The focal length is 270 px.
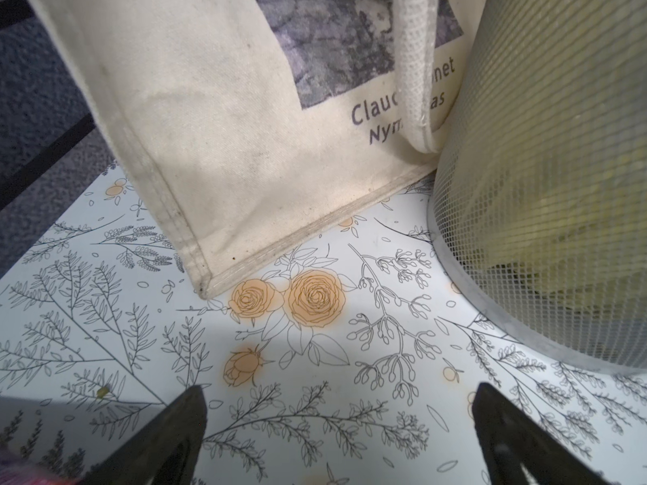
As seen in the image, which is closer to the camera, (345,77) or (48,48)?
(345,77)

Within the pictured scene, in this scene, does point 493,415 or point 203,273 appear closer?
point 493,415

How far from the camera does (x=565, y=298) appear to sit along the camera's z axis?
129mm

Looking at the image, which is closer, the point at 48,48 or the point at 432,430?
the point at 432,430

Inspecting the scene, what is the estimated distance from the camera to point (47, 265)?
0.197 metres

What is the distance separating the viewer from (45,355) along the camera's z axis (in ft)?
0.531

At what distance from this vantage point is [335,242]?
0.205 m

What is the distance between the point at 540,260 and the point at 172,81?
0.615ft

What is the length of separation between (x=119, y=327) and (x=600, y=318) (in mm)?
258

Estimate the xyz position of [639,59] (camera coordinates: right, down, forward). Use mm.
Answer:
(86, -47, 70)

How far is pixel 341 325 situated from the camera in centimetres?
16.9

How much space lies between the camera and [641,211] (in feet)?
0.294

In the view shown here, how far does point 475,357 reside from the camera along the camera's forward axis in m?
0.156

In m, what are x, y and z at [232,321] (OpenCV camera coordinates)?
(-0.055, 0.046, 0.171)

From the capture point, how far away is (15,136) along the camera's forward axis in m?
0.227

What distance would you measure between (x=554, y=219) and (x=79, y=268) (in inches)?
10.96

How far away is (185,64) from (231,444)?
0.167m

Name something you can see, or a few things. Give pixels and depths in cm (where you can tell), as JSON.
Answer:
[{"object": "white floral-printed tabletop", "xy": [132, 336], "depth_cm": 16.7}, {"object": "grey metal mesh bin", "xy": [573, 211]}]
